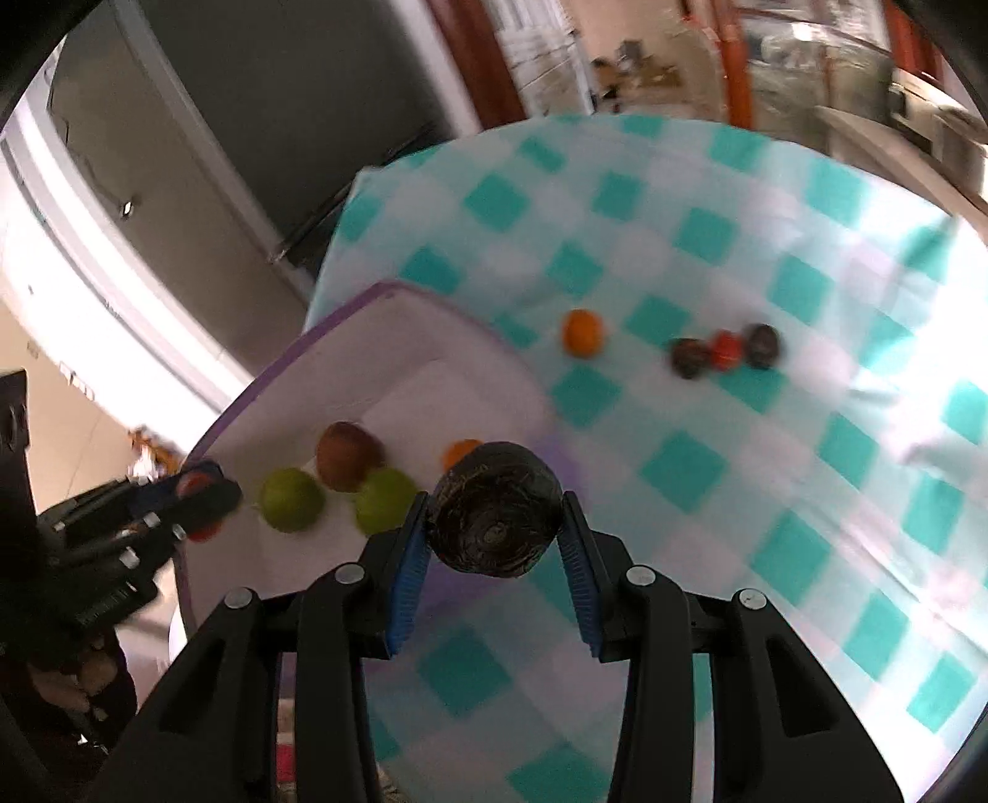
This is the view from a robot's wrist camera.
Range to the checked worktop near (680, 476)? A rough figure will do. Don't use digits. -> Twenty-seven centimetres
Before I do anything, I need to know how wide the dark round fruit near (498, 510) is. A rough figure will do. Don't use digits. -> Four centimetres
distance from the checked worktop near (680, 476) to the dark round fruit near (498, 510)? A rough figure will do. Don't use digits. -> Twenty-two centimetres
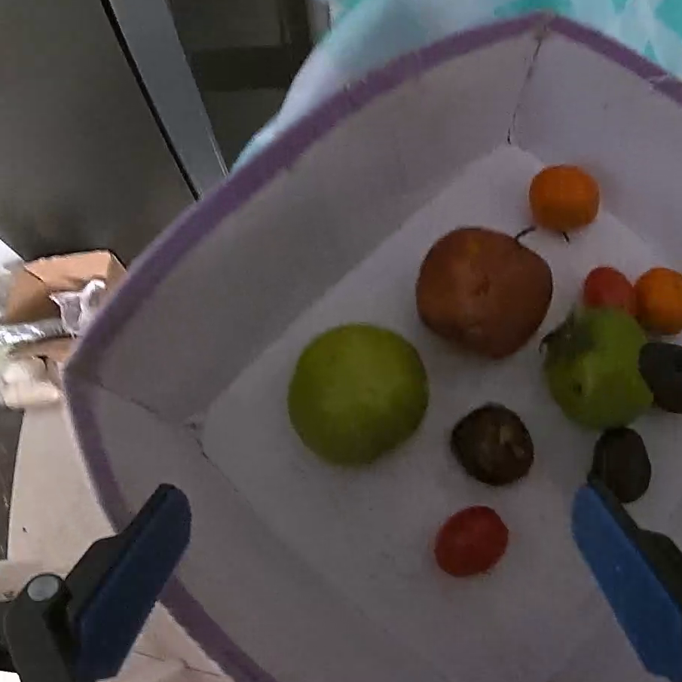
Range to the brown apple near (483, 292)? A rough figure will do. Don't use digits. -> Nineteen centimetres
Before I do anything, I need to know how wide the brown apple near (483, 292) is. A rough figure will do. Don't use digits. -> Six centimetres
